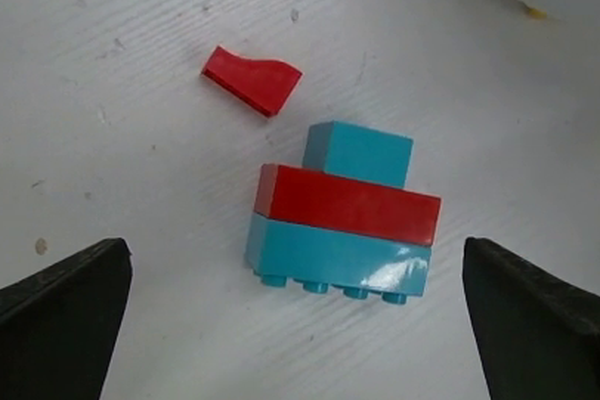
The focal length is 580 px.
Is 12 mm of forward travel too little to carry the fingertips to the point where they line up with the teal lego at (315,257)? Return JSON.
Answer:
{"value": true}
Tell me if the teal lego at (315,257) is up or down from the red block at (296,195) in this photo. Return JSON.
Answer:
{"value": "down"}
